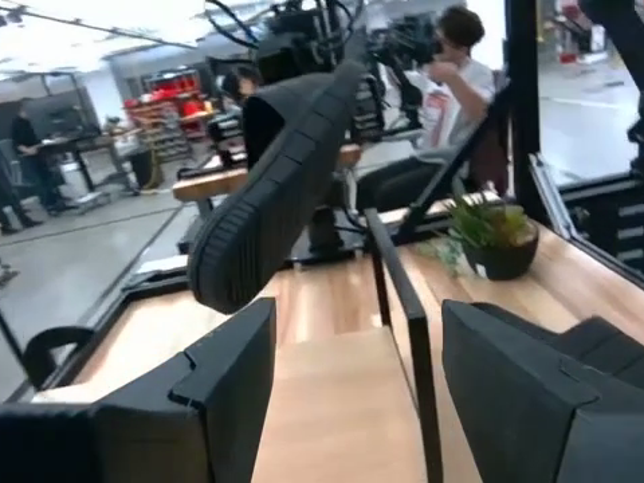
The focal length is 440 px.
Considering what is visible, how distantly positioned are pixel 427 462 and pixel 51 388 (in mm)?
494

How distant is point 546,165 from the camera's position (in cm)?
71.8

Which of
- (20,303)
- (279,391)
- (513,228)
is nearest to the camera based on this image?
(279,391)

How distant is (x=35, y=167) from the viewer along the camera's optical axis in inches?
190.62

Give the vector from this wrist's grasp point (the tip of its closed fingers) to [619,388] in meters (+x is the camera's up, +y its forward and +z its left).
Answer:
(-0.002, -0.047, -0.033)

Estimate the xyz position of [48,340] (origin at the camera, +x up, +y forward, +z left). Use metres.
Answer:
(-0.144, 0.634, 0.400)

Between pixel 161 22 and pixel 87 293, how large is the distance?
125.82 inches

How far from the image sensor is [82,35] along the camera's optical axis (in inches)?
184.45

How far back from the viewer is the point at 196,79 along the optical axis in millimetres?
5045

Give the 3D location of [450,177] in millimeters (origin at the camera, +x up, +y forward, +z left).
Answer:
(108, 737, -218)

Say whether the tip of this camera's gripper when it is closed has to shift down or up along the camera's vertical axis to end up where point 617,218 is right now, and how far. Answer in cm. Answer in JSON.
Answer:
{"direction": "up", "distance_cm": 6.2}

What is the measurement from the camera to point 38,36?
4.596 meters

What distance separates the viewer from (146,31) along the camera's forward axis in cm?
480.3

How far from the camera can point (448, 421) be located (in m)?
0.347

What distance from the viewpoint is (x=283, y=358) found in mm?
467

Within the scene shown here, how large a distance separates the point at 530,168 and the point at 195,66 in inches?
197.58

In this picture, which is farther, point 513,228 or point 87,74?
point 87,74

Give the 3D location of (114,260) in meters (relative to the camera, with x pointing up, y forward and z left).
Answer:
(-0.170, 3.802, 1.811)

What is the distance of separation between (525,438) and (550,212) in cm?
72.4

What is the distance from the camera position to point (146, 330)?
0.677 meters

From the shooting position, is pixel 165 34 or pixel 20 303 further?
pixel 165 34

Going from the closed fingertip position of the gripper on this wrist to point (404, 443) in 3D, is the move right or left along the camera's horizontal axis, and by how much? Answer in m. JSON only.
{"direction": "right", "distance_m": 0.052}

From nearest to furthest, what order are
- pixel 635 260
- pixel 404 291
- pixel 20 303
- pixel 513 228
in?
pixel 404 291 < pixel 513 228 < pixel 635 260 < pixel 20 303

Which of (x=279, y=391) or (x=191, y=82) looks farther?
(x=191, y=82)

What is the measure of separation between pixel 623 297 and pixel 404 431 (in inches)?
13.70

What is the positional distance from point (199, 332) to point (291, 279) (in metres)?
0.176

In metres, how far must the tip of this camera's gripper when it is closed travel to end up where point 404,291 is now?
0.166
